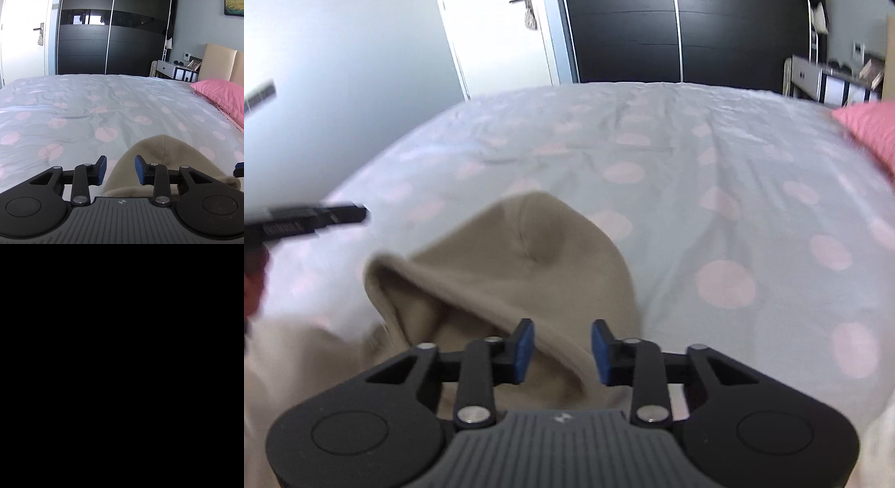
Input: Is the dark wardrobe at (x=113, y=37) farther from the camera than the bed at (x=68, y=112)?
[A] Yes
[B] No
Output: A
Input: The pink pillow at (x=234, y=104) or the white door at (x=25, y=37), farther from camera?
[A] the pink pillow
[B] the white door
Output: B
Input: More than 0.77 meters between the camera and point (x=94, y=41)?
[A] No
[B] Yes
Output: B
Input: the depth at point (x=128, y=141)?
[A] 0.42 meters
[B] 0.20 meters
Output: A
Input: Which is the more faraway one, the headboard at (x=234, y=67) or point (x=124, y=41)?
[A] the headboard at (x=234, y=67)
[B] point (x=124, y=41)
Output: B
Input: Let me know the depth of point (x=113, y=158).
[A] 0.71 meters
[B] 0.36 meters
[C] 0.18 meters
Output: B
